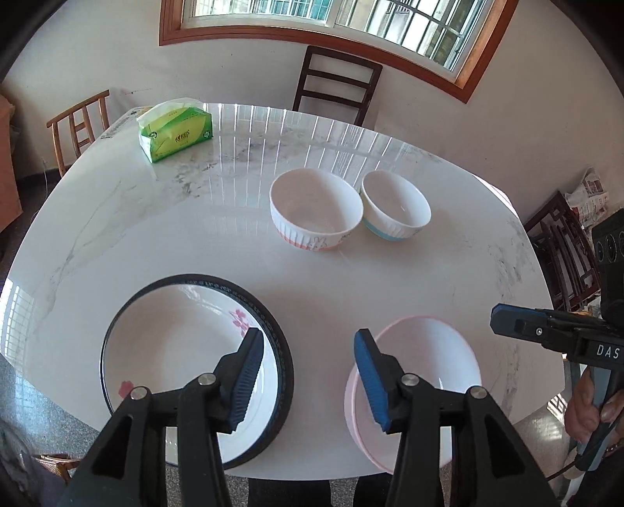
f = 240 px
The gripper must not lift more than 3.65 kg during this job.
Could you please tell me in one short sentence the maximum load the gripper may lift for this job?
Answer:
The gripper may lift at most 3.65 kg.
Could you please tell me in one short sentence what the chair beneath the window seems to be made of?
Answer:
The chair seems to be made of wood.
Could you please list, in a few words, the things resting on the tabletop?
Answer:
Tissue pack, three bowls, dark-rimmed dish
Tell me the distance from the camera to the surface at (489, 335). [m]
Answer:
0.307
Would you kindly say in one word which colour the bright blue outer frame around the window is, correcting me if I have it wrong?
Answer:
Brown
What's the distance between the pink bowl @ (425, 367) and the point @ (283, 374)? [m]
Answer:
0.156
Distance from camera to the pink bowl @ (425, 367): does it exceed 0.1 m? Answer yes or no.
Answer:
Yes
